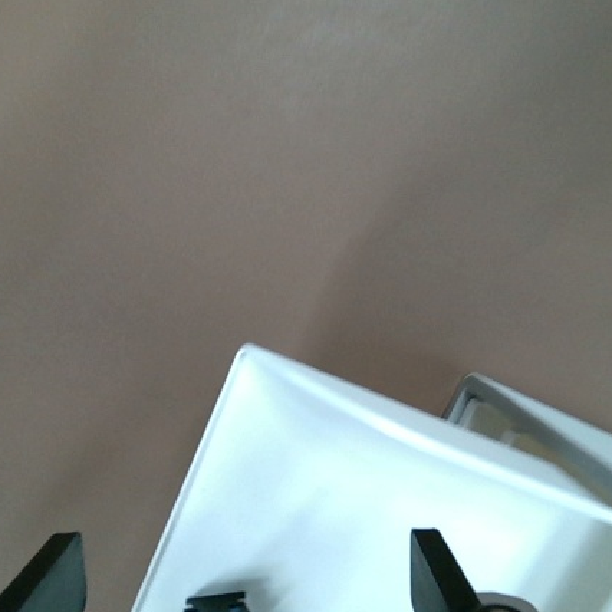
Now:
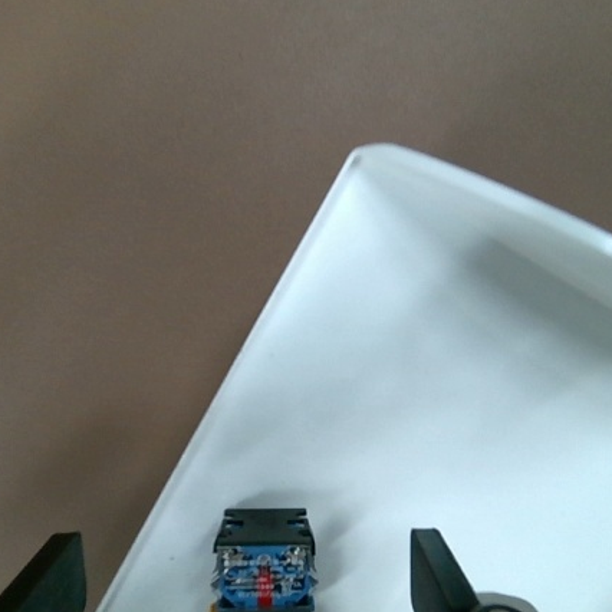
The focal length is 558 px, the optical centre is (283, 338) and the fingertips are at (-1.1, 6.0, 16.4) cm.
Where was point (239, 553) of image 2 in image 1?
out of view
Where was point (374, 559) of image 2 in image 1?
out of view
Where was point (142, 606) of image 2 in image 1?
out of view
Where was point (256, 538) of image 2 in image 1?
out of view
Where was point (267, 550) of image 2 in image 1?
out of view
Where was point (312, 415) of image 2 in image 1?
[242, 526]
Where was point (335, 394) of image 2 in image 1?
[257, 509]
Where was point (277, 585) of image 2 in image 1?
out of view
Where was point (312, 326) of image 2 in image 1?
[233, 467]
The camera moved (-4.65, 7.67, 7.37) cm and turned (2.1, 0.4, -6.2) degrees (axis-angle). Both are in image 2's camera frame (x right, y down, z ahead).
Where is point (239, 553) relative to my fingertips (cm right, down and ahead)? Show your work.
In image 1: out of view, so can't triangulate
Depth ≈ 19.8 cm
Right of the camera = (x − centre x) × depth ÷ focal length = (239 − 283) × 19.8 ÷ 558 = -1.6 cm
Down from the camera = (y − centre y) × depth ÷ focal length = (553 − 338) × 19.8 ÷ 558 = 7.6 cm
From the fingertips = (right, down, depth) − fingertips = (-1.6, 7.6, 19.8) − (-1.1, 6.0, 16.4) = (-0.5, 1.6, 3.4) cm
Is that point where the fingertips would close? no
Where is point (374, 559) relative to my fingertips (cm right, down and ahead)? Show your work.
In image 1: out of view, so can't triangulate
Depth ≈ 22.5 cm
Right of the camera = (x − centre x) × depth ÷ focal length = (374 − 283) × 22.5 ÷ 558 = 3.7 cm
Down from the camera = (y − centre y) × depth ÷ focal length = (559 − 338) × 22.5 ÷ 558 = 8.9 cm
From the fingertips = (right, down, depth) − fingertips = (3.7, 8.9, 22.5) − (-1.1, 6.0, 16.4) = (4.8, 2.9, 6.1) cm
Is that point where the fingertips would close? no
